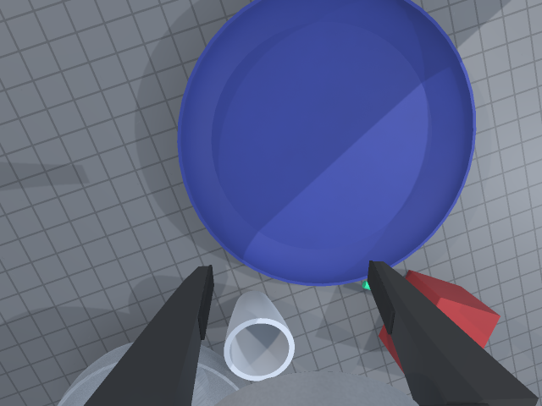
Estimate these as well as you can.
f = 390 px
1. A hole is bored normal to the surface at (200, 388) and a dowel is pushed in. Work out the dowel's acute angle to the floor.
around 90°
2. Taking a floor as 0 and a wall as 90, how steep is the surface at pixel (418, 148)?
around 0°
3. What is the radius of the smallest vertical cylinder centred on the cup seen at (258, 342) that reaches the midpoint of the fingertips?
around 9cm
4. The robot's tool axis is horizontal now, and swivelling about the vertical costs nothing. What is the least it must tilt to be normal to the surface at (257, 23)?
around 49°
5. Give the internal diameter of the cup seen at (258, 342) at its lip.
around 4cm
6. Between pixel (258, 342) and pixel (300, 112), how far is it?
around 18cm
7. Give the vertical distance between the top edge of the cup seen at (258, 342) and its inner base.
around 6cm
